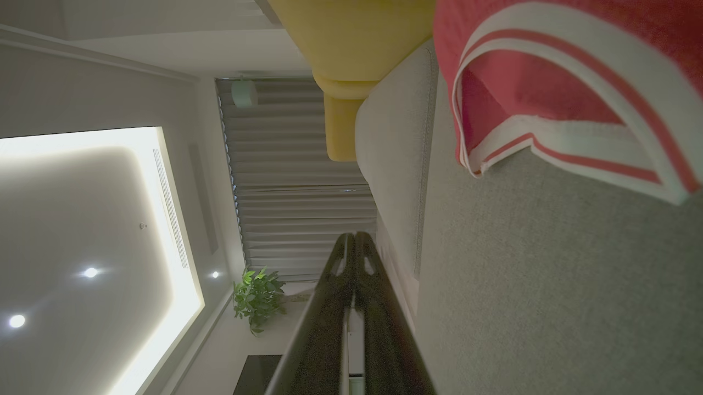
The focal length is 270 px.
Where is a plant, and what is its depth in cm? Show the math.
Location: (257, 291)
Edges: (235, 315), (279, 280)
Size in pixels = √((279 - 235)² + (315 - 280)²) = 56 px
True size ≈ 71.8 cm
Distance from the camera = focal length × true size / size in pixels = 270 × 71.8 / 56 = 346.2 cm
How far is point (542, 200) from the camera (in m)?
0.162
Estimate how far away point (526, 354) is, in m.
0.177
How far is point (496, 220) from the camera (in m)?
0.208
